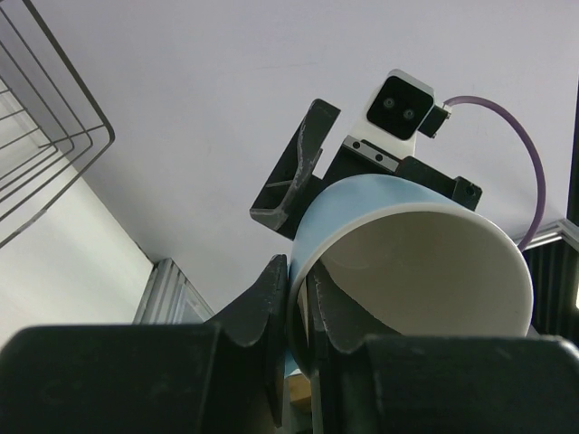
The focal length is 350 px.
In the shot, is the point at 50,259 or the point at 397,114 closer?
the point at 397,114

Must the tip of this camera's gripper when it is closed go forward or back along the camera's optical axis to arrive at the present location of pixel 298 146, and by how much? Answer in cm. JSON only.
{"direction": "forward", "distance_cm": 8.5}

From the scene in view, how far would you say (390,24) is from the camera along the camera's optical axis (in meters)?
0.582

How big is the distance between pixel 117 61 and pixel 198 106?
147 millimetres

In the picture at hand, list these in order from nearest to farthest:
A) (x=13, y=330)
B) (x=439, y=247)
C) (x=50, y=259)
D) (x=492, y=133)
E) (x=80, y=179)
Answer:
(x=439, y=247)
(x=13, y=330)
(x=50, y=259)
(x=80, y=179)
(x=492, y=133)

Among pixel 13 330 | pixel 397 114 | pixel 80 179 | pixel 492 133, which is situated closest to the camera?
pixel 397 114

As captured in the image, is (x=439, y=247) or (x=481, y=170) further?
(x=481, y=170)

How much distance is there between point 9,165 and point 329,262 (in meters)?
0.515

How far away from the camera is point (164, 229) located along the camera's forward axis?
0.784 m

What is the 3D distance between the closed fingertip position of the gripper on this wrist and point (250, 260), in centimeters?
71.6

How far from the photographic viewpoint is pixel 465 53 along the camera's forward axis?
616 millimetres

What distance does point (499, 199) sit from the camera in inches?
31.47

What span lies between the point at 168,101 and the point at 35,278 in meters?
0.352

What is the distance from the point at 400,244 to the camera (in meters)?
0.192

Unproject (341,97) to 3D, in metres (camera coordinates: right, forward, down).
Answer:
(0.086, 0.645, -0.220)

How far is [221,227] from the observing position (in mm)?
791

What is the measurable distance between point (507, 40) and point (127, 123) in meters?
0.693

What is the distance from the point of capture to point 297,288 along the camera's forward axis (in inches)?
4.63

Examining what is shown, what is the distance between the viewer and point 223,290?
905 millimetres

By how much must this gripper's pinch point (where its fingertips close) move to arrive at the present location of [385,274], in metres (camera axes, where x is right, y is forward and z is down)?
(0.049, 0.045, 0.012)

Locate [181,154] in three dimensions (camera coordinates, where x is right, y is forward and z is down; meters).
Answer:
(-0.220, 0.687, -0.123)

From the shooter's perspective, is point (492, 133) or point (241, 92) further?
point (492, 133)

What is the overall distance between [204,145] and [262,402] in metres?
0.655

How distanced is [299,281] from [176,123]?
2.003ft

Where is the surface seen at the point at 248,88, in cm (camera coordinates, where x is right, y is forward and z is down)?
(-8.1, 62.5, -22.9)

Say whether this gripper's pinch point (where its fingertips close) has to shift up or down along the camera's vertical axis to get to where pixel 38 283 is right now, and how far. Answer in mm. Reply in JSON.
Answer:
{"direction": "down", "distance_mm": 71}

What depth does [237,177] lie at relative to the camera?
0.724 m
